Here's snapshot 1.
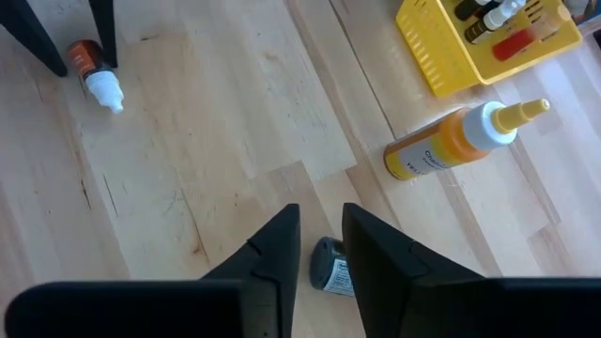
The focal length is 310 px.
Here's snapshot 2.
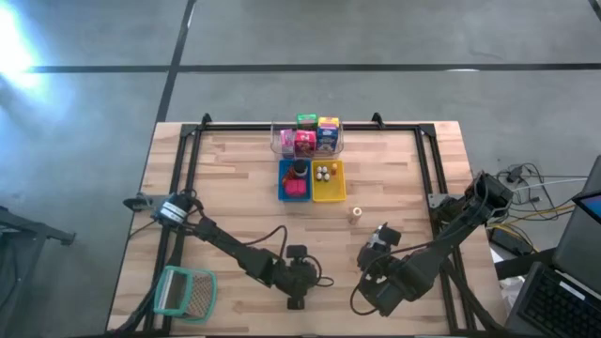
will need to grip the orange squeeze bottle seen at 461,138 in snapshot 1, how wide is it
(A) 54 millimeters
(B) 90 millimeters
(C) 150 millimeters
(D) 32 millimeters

D

